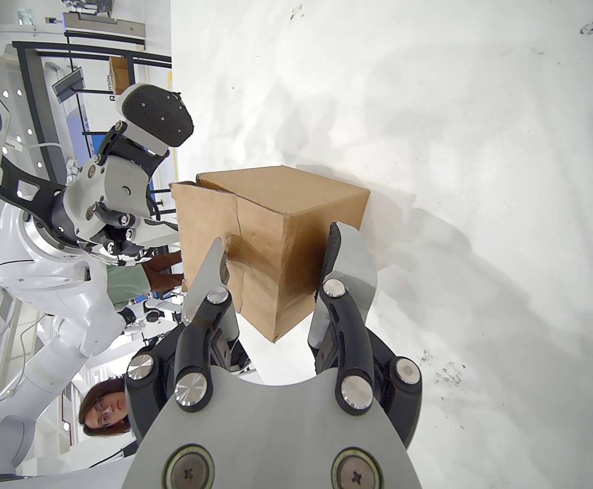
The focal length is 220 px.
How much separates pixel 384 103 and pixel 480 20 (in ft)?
0.172

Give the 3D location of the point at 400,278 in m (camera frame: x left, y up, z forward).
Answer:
(-0.073, -0.026, 0.137)

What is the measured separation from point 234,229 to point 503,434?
0.183 m

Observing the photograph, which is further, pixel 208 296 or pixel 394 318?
pixel 394 318

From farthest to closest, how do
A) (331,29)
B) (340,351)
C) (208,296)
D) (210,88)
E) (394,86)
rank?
(210,88)
(331,29)
(394,86)
(208,296)
(340,351)

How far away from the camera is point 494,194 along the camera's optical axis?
90mm

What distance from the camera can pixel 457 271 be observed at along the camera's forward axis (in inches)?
4.29

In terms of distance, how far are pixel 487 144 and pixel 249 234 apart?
0.116 meters

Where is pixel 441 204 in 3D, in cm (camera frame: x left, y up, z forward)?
(-8.1, 1.7, 10.9)

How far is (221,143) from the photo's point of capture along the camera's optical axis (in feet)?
1.024

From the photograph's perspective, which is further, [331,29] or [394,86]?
[331,29]

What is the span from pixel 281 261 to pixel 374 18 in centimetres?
14.5

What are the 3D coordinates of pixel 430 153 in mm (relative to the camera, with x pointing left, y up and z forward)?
(-75, 43, 108)

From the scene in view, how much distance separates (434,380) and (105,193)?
26.8cm

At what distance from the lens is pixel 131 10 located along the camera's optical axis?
2937 millimetres

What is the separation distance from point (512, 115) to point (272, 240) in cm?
11.4

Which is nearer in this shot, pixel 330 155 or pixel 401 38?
pixel 401 38

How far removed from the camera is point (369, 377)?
0.198ft

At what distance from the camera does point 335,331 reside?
76mm

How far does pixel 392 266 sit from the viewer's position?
0.459ft

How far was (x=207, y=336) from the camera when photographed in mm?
74

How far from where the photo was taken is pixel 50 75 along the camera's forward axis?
3.106m

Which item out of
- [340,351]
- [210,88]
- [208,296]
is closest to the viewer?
[340,351]
